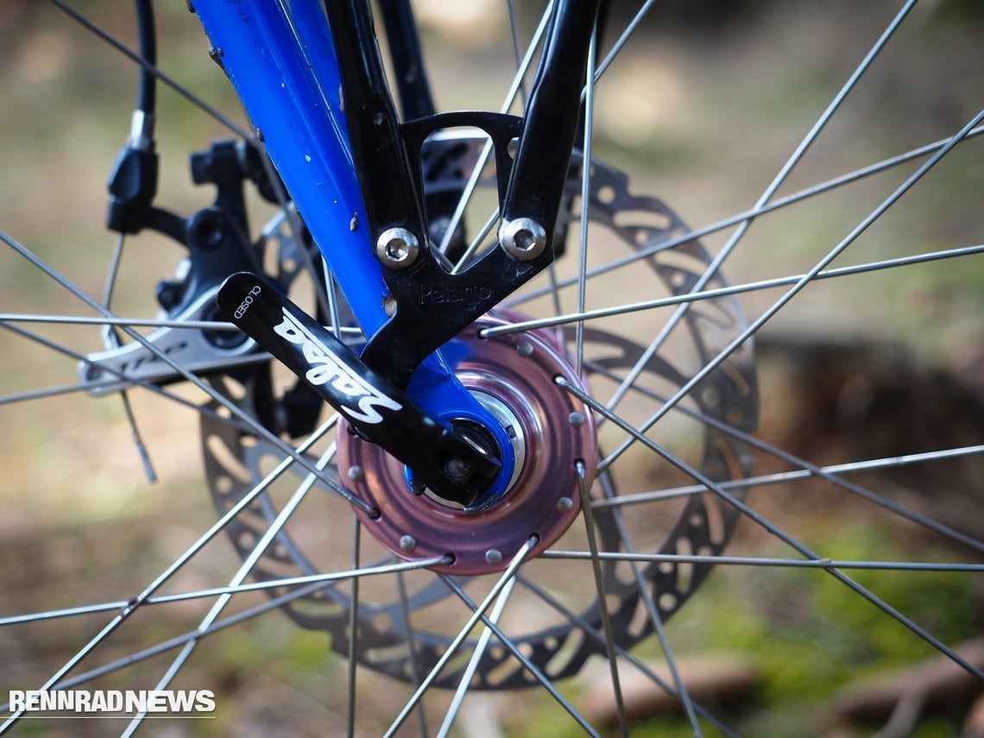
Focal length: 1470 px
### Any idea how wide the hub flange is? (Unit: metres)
To grasp the hub flange, the gripper must open about 0.063 metres.

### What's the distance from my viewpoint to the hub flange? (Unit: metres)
The camera sees the hub flange at a depth of 0.366 metres.

